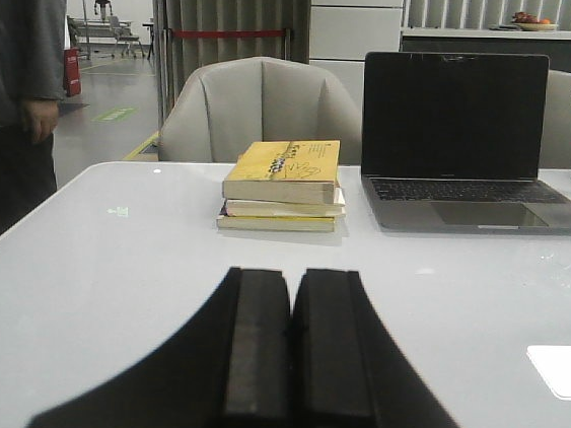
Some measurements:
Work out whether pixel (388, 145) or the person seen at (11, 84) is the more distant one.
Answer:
The person seen at (11, 84).
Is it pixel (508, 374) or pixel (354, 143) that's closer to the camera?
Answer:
Pixel (508, 374).
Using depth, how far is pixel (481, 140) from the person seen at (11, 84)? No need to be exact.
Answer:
Approximately 94 cm.
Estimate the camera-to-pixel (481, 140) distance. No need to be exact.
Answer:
Approximately 83 cm.
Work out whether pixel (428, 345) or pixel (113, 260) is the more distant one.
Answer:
Pixel (113, 260).
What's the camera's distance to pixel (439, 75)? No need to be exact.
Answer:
Approximately 80 cm.
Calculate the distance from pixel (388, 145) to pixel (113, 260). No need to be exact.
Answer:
Approximately 48 cm.
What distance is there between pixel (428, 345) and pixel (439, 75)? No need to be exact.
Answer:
Approximately 52 cm.
